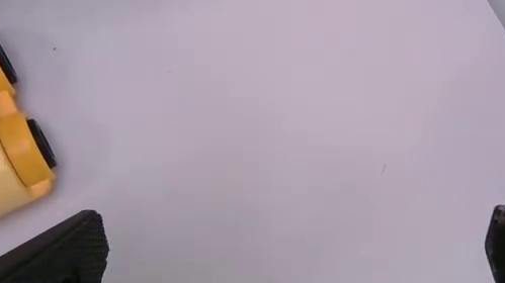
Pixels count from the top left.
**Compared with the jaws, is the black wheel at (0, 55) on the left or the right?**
left

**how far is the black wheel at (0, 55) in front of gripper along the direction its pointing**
about 0.108 m

